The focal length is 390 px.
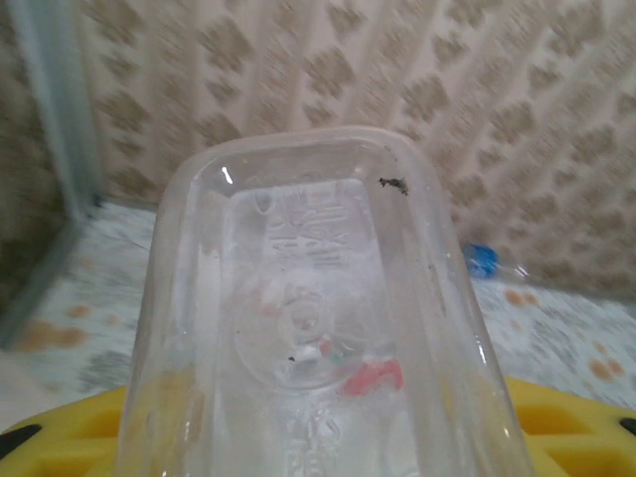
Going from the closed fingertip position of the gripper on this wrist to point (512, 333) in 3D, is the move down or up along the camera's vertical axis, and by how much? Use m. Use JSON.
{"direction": "down", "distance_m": 0.134}

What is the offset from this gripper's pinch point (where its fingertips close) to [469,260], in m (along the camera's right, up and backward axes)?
(0.274, -0.006, -0.627)

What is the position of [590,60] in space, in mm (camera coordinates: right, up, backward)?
(355, 236, -505)

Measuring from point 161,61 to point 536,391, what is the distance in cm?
58.7

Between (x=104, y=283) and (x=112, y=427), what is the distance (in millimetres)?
555

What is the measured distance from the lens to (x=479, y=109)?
0.559 meters

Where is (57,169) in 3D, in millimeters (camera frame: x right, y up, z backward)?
(-411, 108, -597)

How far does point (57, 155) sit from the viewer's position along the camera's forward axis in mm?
585

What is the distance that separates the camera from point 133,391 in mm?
75

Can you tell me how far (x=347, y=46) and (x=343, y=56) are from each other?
1.4 centimetres

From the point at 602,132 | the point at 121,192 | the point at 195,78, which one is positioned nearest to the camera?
the point at 195,78

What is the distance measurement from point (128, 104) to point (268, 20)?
0.816ft

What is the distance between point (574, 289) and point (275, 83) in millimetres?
749

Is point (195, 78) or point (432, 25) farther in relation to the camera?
point (195, 78)

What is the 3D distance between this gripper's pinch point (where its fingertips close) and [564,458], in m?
0.051

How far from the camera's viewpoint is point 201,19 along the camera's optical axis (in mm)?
485

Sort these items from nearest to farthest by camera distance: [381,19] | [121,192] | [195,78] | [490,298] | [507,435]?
1. [507,435]
2. [381,19]
3. [195,78]
4. [121,192]
5. [490,298]

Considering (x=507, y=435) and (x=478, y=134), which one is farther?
(x=478, y=134)

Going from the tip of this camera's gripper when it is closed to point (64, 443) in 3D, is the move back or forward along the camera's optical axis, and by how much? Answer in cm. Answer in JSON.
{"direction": "back", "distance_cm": 3.4}

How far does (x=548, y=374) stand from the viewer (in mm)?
643

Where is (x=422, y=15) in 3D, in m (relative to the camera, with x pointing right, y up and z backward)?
(0.125, 0.277, -0.475)

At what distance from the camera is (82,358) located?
0.479 metres

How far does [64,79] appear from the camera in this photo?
0.525m

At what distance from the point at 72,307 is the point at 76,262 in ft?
0.257

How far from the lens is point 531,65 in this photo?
1.681ft

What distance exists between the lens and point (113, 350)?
0.495 meters

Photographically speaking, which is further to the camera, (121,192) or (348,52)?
(121,192)
